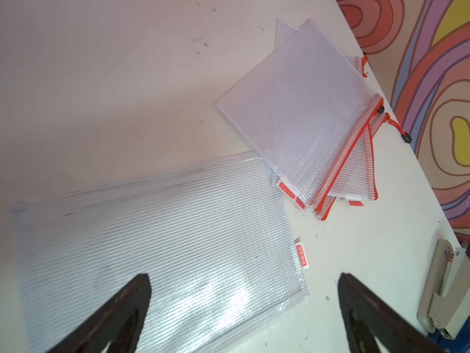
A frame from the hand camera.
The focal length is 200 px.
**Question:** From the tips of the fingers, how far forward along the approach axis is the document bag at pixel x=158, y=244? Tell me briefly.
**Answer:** 7.7cm more.

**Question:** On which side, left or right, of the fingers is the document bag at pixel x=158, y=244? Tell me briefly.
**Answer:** left

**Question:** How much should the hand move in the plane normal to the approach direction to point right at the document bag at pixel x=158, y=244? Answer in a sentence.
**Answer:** You'd move 8.0cm to the left and 5.3cm down.

